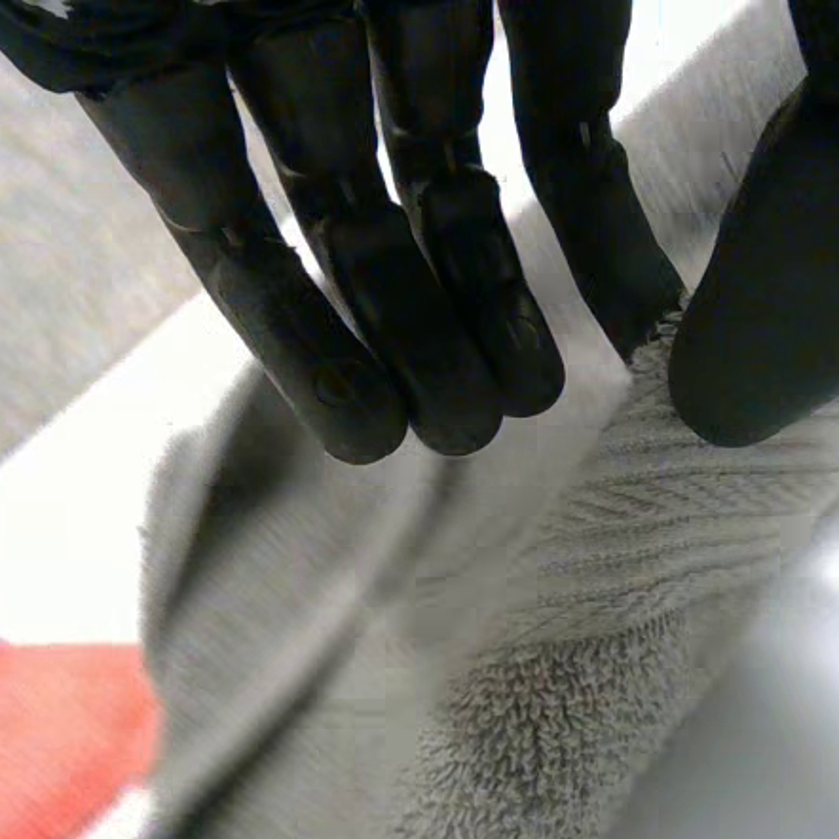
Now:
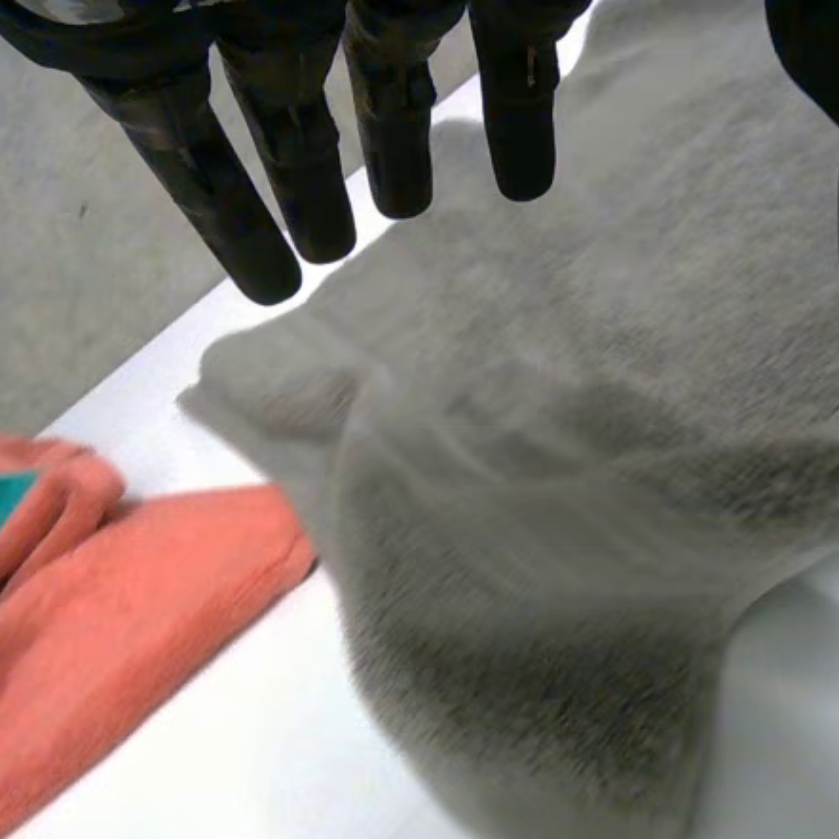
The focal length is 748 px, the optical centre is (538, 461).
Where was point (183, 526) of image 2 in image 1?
[30, 689]
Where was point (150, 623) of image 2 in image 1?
out of view
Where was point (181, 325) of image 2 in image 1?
[80, 408]
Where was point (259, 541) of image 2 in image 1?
[99, 728]
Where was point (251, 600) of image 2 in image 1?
[79, 811]
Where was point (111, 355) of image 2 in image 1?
[4, 442]
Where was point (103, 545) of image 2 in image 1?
out of view
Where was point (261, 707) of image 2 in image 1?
out of view
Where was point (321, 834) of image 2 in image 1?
out of view
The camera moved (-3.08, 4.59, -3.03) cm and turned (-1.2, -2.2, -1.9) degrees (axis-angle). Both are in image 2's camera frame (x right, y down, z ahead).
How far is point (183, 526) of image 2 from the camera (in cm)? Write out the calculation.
Match in image 1: (30, 689)
Lens distortion: small
With the camera's turn undone = (30, 689) rotated by (1.2, 2.2, 1.9) degrees = (67, 651)
Shift in y = 651 - 526 = 125 px
Pixels from centre = 651 - 461 = 190 px
Depth = (focal length · move down - pixels from centre · move ahead) / shift = (748 · 4.59 - 190 · (-3.03)) / 125 = (3433.32 - (-575.7)) / 125 = 4009.02 / 125 = 32.1 cm
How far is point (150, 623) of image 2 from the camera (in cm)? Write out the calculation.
Match in image 1: out of view, so can't triangulate
Depth by eye ≈ 26.5 cm
